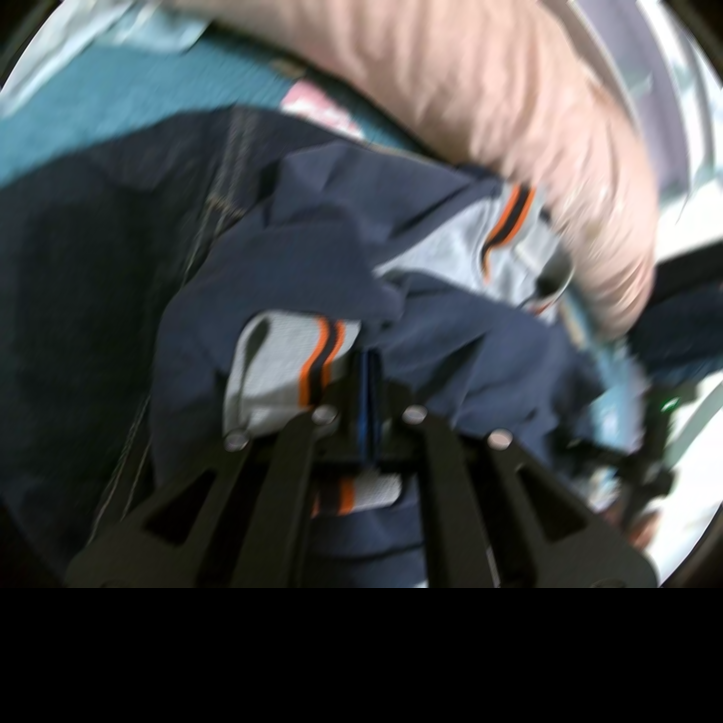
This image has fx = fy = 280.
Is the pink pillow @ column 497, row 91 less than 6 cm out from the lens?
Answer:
no
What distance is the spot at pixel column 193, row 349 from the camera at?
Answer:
Somewhere near 8.2 cm.
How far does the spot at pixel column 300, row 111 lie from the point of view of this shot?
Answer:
The camera is 17.2 cm from the spot at pixel column 300, row 111.
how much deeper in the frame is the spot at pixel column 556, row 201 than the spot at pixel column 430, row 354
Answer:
Depth difference is 8.2 cm.
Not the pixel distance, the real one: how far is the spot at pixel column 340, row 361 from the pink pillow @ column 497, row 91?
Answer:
roughly 20.7 cm
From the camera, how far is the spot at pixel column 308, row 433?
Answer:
About 6.7 cm from the camera.
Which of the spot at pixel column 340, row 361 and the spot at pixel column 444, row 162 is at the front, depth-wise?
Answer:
The spot at pixel column 340, row 361 sits closer.
